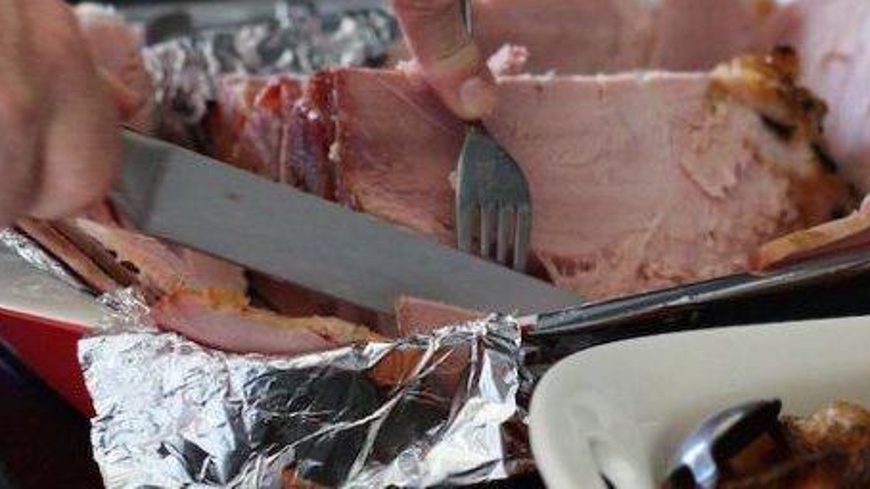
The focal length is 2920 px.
Question: Would you say the carving knife is wider than 20 mm? Return JSON.
Answer: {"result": true}

Question: Compute the depth of the carving knife in camera coordinates. [mm] Return JSON.
Answer: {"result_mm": 1055}

